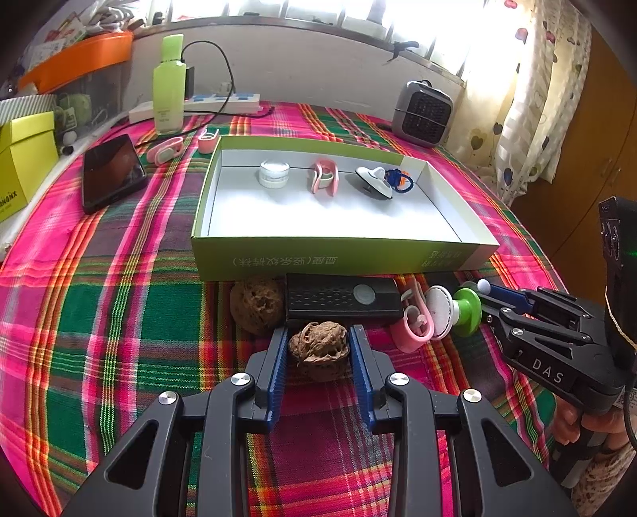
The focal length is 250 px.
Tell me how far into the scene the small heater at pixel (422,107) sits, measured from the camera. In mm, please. About 369 millimeters.
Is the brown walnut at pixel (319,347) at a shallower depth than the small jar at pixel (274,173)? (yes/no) Yes.
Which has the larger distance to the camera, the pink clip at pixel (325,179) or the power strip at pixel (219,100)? The power strip.
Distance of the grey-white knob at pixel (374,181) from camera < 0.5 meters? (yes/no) Yes.
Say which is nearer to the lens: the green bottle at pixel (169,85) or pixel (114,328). Pixel (114,328).
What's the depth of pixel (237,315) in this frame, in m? About 0.120 meters.
